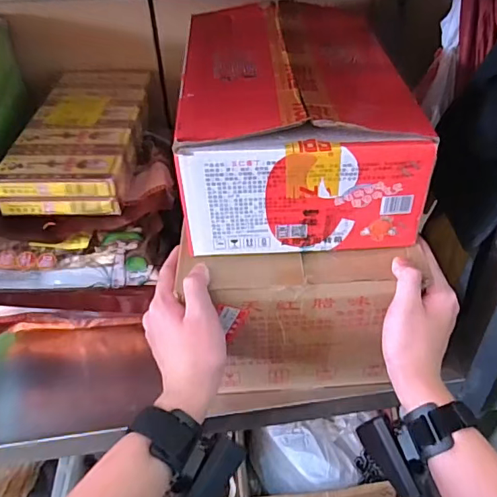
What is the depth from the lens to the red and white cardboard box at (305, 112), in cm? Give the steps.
Edges: (174, 134), (437, 135)
Real size across the line of sight ≈ 27.6 cm
Apparent size = √((437 − 174)² + (135 − 134)²) = 263 px
Focal length ≈ 500 px
Distance = focal length × real size ÷ apparent size = 500 × 27.6 ÷ 263 = 52.5 cm
